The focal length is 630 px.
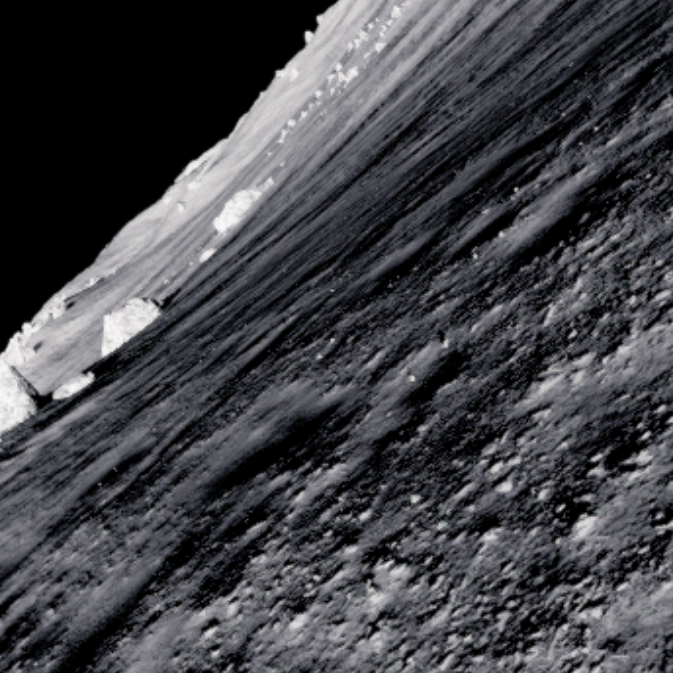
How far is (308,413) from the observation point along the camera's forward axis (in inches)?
176

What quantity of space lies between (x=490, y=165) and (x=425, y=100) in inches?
834

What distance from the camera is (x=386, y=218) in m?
9.27

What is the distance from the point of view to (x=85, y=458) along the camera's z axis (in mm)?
10133

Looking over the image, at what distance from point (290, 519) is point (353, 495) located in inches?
17.8

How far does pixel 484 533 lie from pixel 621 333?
1059 mm

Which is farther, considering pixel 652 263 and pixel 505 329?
pixel 505 329

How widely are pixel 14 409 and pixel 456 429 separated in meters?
21.7

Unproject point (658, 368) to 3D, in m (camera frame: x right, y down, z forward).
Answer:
(1.15, 0.12, 2.29)

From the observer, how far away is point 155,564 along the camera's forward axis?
411 centimetres

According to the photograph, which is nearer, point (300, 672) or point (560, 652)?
point (560, 652)

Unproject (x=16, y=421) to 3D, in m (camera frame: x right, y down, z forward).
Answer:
(-11.06, 2.96, 21.11)

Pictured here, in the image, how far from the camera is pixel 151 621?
3451 millimetres

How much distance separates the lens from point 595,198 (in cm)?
409

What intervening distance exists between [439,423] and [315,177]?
1637 inches

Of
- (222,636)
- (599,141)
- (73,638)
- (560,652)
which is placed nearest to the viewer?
(560,652)

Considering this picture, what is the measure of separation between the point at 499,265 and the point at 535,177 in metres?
1.60

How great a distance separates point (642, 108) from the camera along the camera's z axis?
16.3ft

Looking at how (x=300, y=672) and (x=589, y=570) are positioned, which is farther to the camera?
(x=300, y=672)

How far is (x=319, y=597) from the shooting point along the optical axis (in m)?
2.53

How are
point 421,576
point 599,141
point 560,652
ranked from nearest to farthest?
point 560,652, point 421,576, point 599,141

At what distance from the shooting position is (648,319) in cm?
258

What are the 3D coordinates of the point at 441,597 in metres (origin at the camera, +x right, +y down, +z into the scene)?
(0.34, 0.87, 2.07)
